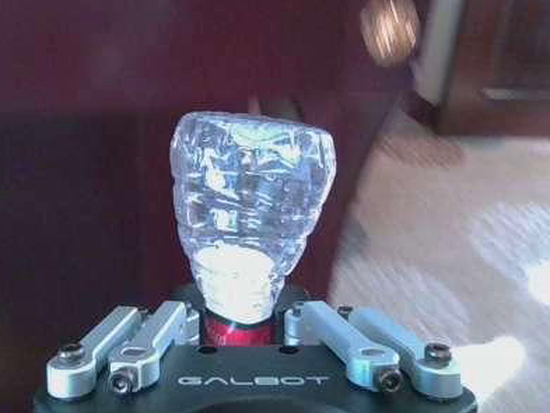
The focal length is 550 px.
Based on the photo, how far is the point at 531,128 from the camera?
6.879 feet

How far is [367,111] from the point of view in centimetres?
44.8

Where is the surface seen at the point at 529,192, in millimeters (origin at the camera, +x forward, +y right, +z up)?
(1740, 756, 45)

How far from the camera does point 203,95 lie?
1.272 feet

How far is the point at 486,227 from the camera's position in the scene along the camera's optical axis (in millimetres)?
1550

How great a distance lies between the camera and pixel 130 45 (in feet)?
1.179

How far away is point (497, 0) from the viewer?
1.831 m

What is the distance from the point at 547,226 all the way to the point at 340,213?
1240 mm

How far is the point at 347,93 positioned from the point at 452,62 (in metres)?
1.675

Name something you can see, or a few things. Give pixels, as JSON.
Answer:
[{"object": "clear bottle", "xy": [252, 193]}]

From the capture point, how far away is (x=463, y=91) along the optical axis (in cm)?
199.6

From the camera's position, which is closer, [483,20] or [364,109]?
[364,109]

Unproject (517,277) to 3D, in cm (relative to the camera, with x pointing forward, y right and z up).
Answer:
(137.0, 56.1, -16.5)

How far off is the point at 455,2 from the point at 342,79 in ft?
5.590

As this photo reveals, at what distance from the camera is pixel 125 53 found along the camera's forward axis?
36.0 centimetres

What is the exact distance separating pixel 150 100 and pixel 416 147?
1697 millimetres

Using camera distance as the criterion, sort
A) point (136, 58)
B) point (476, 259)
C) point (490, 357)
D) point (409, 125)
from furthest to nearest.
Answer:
point (409, 125) → point (476, 259) → point (490, 357) → point (136, 58)

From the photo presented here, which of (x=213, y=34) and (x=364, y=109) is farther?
(x=364, y=109)
